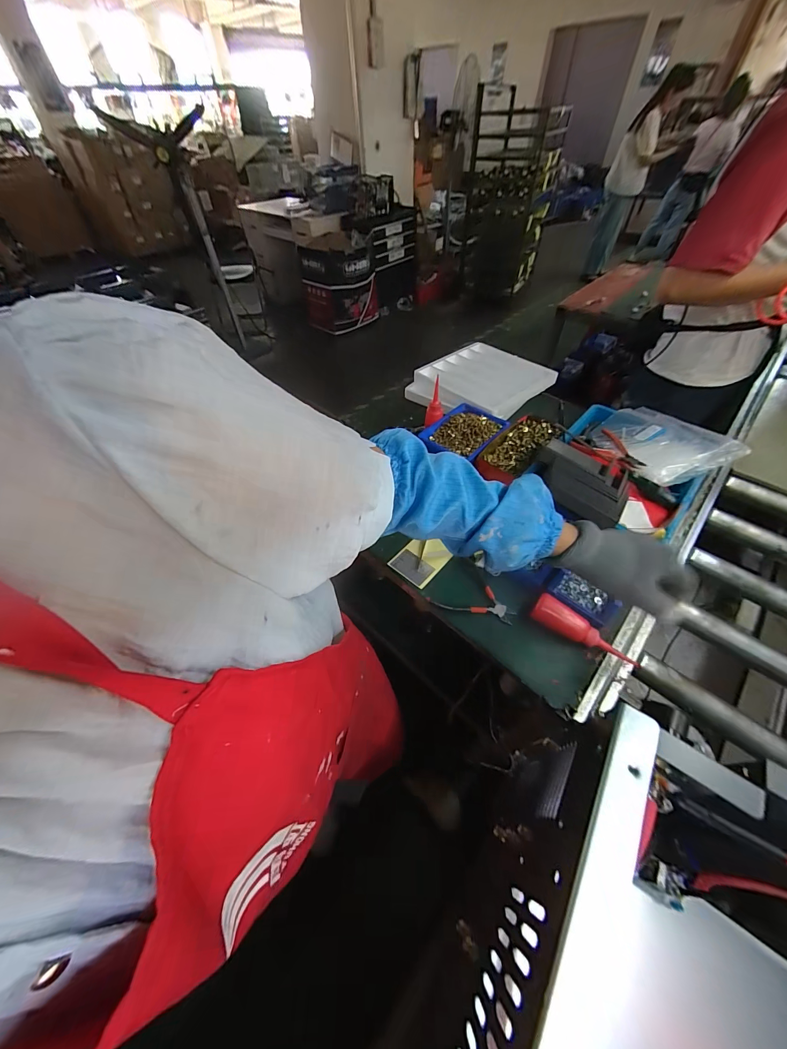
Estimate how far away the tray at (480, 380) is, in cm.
103.3
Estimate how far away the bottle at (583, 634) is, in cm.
55.5
